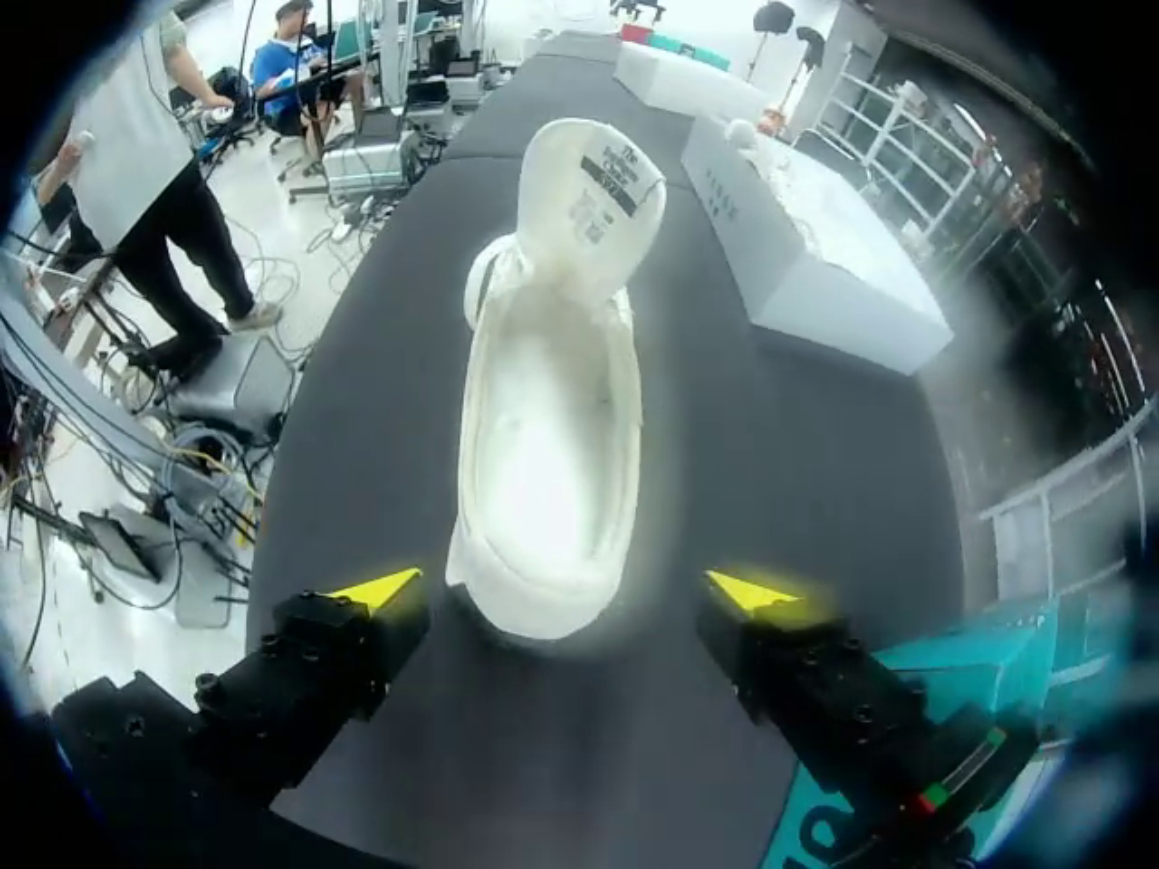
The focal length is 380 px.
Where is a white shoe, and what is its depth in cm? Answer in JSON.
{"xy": [562, 261], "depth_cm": 17.7}
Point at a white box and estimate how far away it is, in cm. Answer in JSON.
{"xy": [823, 272], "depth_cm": 25.0}
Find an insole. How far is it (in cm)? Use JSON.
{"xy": [529, 411], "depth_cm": 15.8}
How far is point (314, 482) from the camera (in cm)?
20.9
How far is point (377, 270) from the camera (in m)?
0.289
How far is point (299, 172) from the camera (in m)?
1.576
